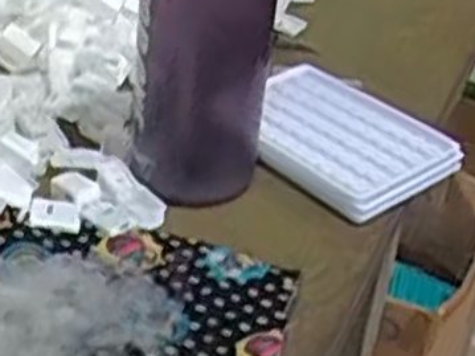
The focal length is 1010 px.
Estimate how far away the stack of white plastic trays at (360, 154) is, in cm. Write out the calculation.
Endpoints: (268, 79), (453, 174)
True size ≈ 12.9 cm
Size in pixels = √((453 − 268)² + (174 − 79)²) = 208 px
Depth = focal length × true size / size in pixels = 1010 × 12.9 / 208 = 62.6 cm
